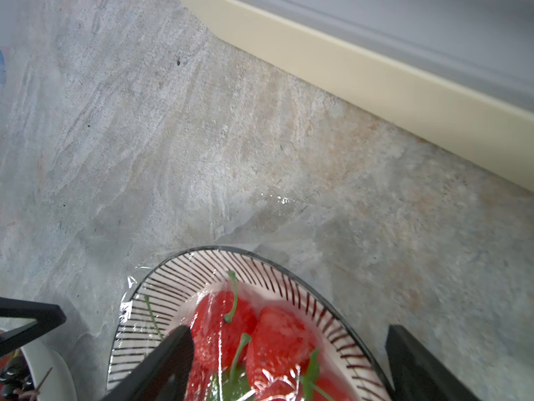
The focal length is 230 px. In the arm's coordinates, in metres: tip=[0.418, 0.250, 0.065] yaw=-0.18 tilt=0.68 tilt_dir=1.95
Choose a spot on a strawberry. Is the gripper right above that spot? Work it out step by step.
Strawberry: at (281, 345)
Where the gripper would land: (315, 316)
Offset right in the image ≈ -0.016 m
Offset up in the image ≈ -0.014 m
Image right, in the arm's axes = (cos(yaw), sin(yaw)) = (cos(-0.18), sin(-0.18)) = (0.984, -0.179)
Image up, in the arm's axes = (-sin(yaw), cos(yaw)) = (0.179, 0.984)
Move = offset right × image right + offset up × image up = -0.016 × (0.984, -0.179) + (-0.014) × (0.179, 0.984) = (-0.018, -0.011) m
Goal = tip + move = (0.418, 0.250) + (-0.018, -0.011) = (0.400, 0.239) m
Length of the move = √((-0.018)² + (-0.011)²) = 0.021 m
Lined up (within 0.02 m)? 0.021 ≥ 0.02, so no
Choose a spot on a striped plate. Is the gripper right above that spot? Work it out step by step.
Striped plate: at (190, 274)
Where the gripper would land: (315, 316)
Offset right in the image ≈ -0.088 m
Offset up in the image ≈ 0.013 m
Image right, in the arm's axes = (cos(yaw), sin(yaw)) = (cos(-0.18), sin(-0.18)) = (0.984, -0.179)
Image up, in the arm's axes = (-sin(yaw), cos(yaw)) = (0.179, 0.984)
Move = offset right × image right + offset up × image up = -0.088 × (0.984, -0.179) + 0.013 × (0.179, 0.984) = (-0.084, 0.029) m
Goal = tip + move = (0.418, 0.250) + (-0.084, 0.029) = (0.334, 0.279) m
Length of the move = √((-0.084)² + 0.029²) = 0.089 m
Lined up (within 0.02 m)? 0.089 ≥ 0.02, so no
